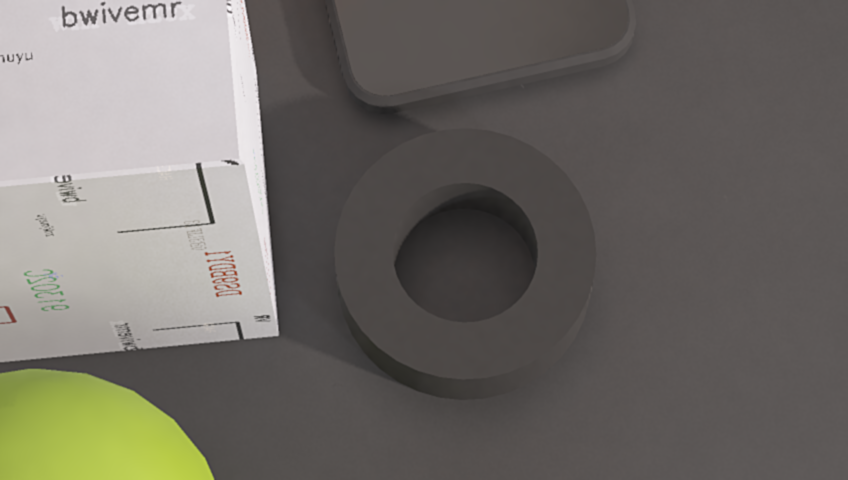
> Is the spot at (731, 390) set back farther from the camera than the spot at (5, 134)? Answer yes or no.
Yes
> dist the spot at (5, 134) to the spot at (282, 193) in cm? A rough figure will do.
Just about 13 cm.
> Camera distance of the spot at (269, 115) in cm? A rough figure will do.
Its depth is about 64 cm.
> i need the depth for the spot at (54, 349)
Report lengths in cm. A rough figure will do.
Estimated at 62 cm.
> How far away from the viewer does the spot at (282, 193) sit in cm? A rough figure will do.
I'd say 64 cm.
> Tell me how far it is between the spot at (54, 349) and the spot at (755, 333). Report lengths in cm. A rough figure will do.
I get 16 cm.
> For this image, determine the depth of the spot at (98, 312). Report lengths in cm. A rough figure will do.
59 cm, roughly.
